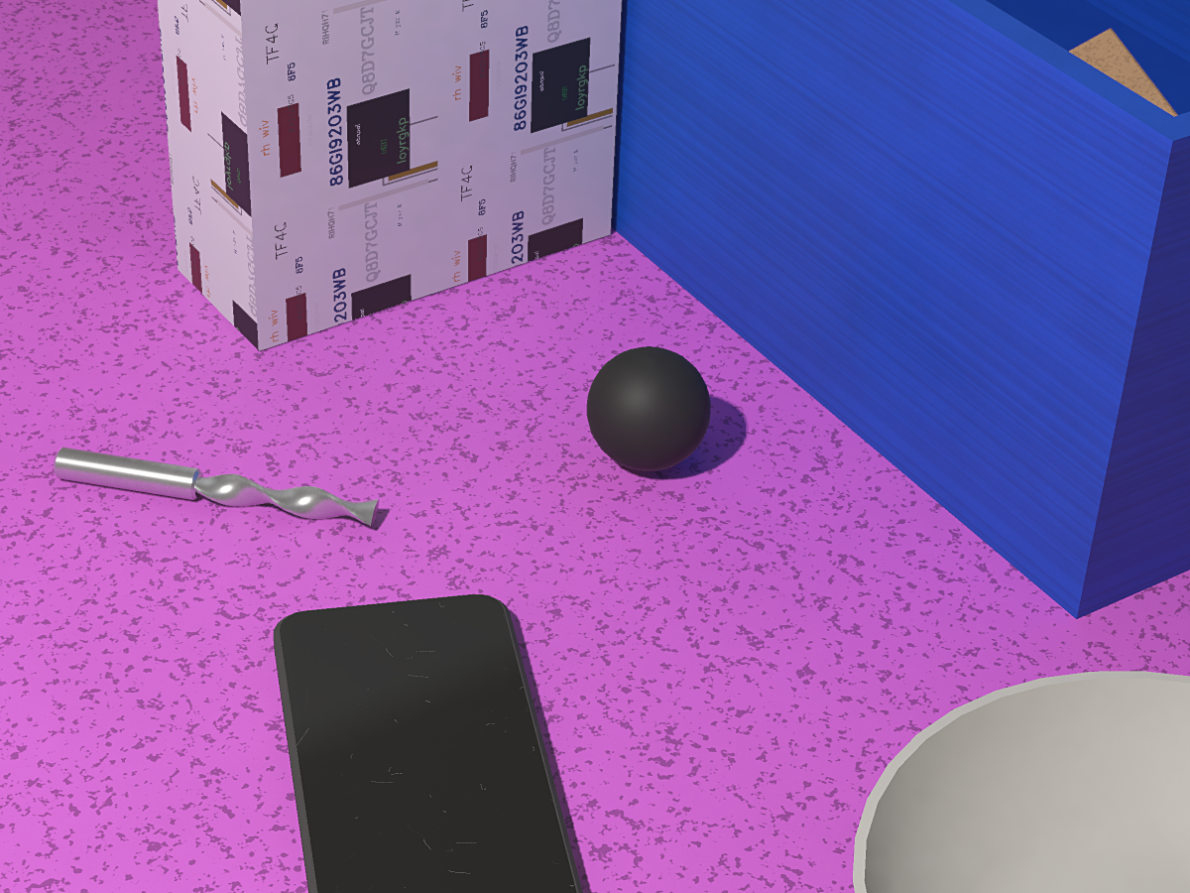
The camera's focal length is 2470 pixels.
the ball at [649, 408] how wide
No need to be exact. In reality, the ball at [649, 408] is 4 centimeters wide.
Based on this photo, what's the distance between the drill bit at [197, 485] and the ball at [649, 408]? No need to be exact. The actual distance between the drill bit at [197, 485] and the ball at [649, 408] is close to 15 centimeters.
